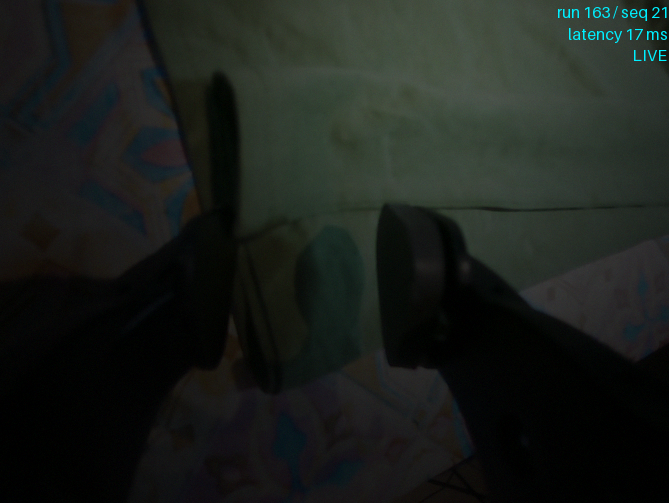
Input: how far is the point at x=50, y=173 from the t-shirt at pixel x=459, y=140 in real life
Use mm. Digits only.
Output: 147
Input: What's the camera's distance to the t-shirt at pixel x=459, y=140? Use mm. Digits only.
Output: 162
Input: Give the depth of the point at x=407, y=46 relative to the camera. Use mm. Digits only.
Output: 159
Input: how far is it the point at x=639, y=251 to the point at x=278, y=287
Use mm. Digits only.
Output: 243
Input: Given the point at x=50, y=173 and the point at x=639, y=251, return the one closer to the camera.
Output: point at x=50, y=173
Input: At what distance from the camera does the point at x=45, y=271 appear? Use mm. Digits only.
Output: 104
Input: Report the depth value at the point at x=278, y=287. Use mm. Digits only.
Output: 128
